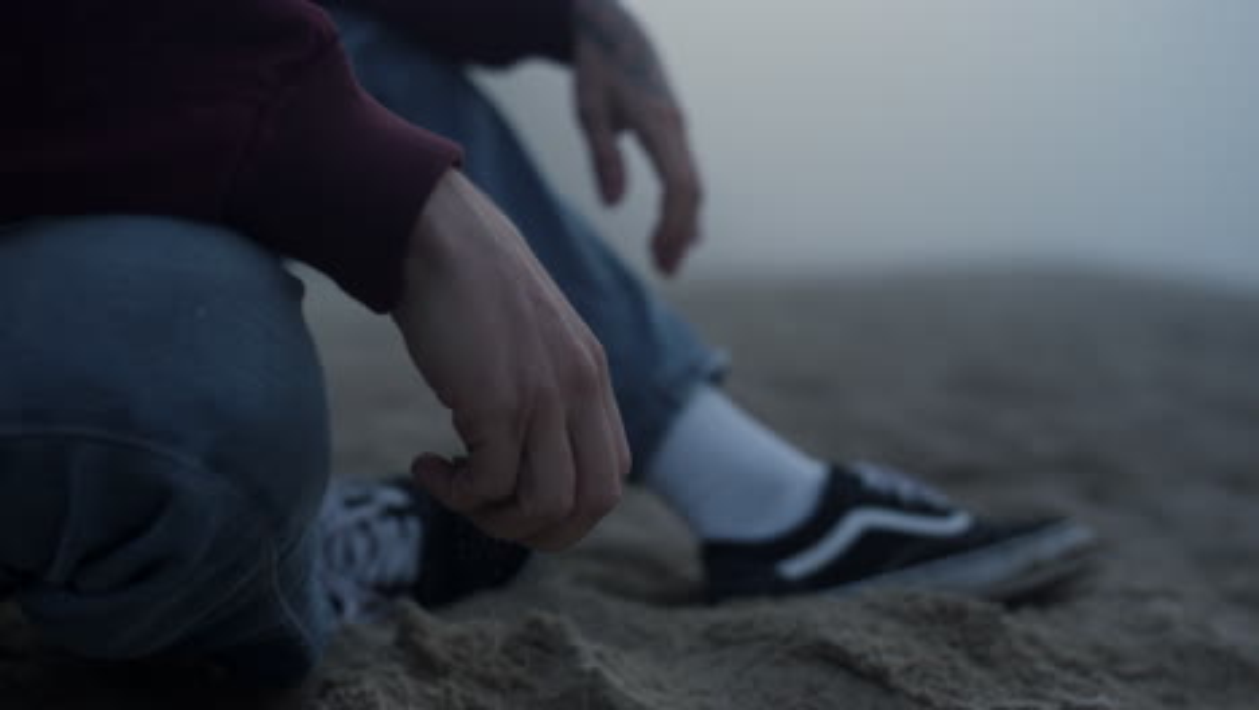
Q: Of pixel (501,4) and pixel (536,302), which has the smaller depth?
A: pixel (536,302)
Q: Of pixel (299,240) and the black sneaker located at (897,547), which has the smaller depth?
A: pixel (299,240)
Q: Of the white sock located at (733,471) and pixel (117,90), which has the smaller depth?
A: pixel (117,90)
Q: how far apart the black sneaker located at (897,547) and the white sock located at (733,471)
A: 121 mm
